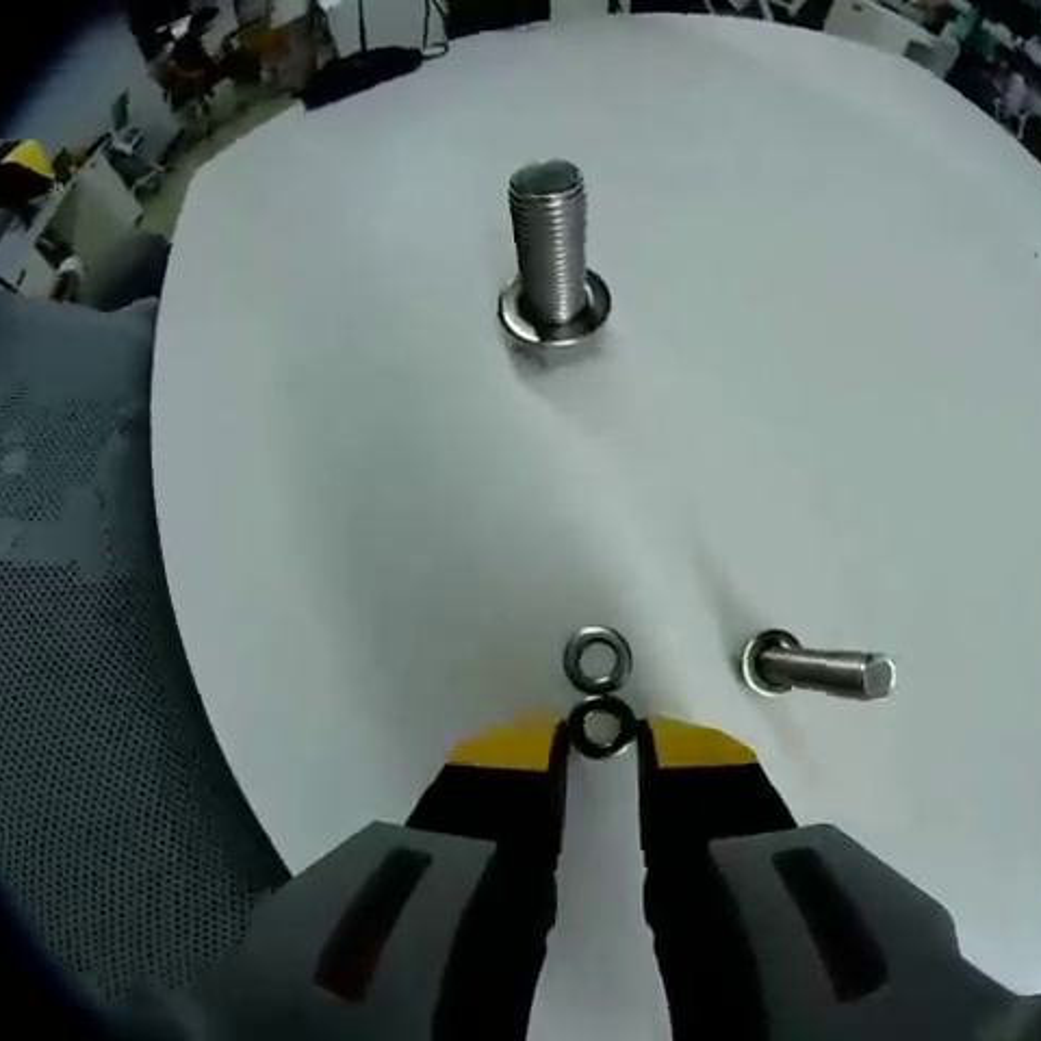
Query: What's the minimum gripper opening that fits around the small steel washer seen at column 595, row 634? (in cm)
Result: About 2.0 centimetres across.
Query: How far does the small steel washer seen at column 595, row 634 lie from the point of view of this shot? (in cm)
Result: 12.7 centimetres.
